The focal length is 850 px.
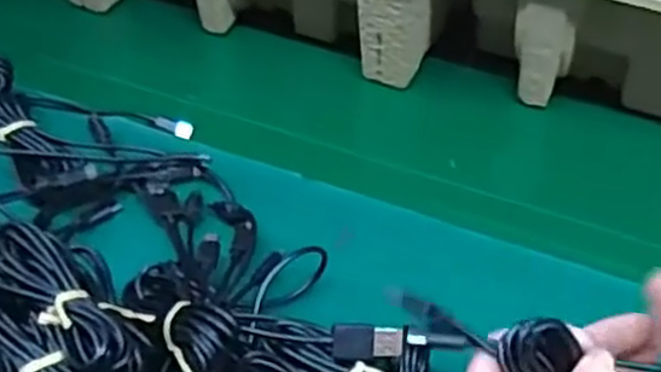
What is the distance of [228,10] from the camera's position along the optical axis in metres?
0.59

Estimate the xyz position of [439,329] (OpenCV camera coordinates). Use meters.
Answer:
(0.044, 0.058, 0.348)

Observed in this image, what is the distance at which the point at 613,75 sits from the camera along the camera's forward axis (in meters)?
0.55

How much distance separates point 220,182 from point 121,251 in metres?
0.07

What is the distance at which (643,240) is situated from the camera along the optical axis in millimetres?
557

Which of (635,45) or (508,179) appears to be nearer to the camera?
(635,45)

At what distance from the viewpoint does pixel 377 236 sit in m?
0.48

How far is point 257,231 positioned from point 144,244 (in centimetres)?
7.3

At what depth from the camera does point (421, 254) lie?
47.9cm

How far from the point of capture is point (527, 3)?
50.1 cm

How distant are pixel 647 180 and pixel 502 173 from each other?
9.5 cm

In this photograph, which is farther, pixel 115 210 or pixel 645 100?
pixel 645 100

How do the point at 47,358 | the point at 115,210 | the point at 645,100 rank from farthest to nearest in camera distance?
1. the point at 645,100
2. the point at 115,210
3. the point at 47,358

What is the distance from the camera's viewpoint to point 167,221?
0.47 m

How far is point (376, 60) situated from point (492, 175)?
11.8 centimetres

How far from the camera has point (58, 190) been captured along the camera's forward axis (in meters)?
0.46

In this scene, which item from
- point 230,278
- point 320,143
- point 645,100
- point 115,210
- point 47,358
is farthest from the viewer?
point 320,143

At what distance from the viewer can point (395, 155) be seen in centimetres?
60.3

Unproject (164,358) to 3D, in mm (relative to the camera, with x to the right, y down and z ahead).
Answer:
(-71, 74, 374)

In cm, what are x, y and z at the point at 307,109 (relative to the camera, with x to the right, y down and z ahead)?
(-1.6, -5.5, 60.6)

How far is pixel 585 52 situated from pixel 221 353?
322 mm

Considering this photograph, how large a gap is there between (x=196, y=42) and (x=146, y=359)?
30.4cm

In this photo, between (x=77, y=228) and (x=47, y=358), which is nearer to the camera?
(x=47, y=358)
